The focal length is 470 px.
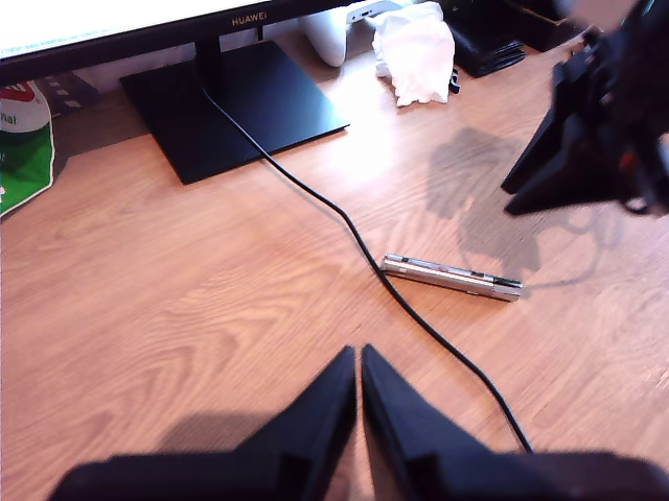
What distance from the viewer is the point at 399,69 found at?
0.530m

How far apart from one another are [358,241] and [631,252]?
9.64 inches

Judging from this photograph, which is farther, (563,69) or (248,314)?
(248,314)

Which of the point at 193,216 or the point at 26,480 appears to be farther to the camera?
the point at 193,216

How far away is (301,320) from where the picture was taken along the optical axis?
35.6 cm

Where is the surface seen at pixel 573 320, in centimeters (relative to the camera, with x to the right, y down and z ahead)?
(17.9, 4.8, 37.4)

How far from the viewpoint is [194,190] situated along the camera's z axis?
0.428 metres

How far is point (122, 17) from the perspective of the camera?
0.341 metres

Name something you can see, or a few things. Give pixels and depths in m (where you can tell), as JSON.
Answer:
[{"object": "pointer", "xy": [452, 276], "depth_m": 0.374}, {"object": "cable", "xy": [360, 241]}]

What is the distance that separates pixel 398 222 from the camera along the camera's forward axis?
424mm

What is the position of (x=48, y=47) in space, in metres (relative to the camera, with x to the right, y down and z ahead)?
(-0.205, -0.147, 0.327)

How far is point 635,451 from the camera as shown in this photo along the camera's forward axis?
0.315 meters

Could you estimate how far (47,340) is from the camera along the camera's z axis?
330 millimetres

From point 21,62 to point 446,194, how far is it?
35.0cm

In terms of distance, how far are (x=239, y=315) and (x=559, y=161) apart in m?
0.240

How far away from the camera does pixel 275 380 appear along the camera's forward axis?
0.326 m

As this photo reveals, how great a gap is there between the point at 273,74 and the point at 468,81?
0.763ft

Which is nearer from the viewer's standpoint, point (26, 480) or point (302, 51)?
point (26, 480)
